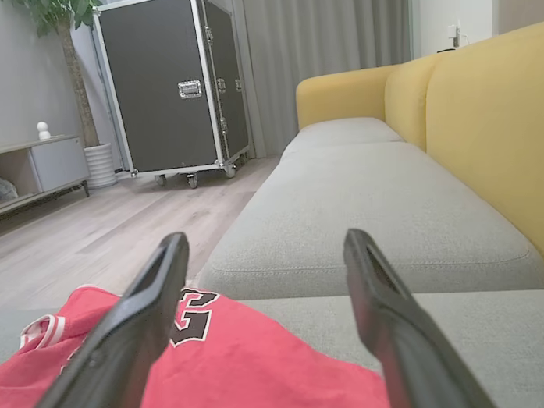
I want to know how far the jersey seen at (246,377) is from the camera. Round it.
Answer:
0.3 m.
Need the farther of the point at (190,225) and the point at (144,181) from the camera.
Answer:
The point at (144,181).
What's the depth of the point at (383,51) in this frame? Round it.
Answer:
3.4 m.
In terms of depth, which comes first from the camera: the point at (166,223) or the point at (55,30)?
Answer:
The point at (166,223).
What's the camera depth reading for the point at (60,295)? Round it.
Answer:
1.4 m.
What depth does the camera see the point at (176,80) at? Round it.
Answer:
2.6 m.
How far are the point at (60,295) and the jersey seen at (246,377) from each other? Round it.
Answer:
1.4 m.
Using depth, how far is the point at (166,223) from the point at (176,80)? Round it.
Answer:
1.1 m.
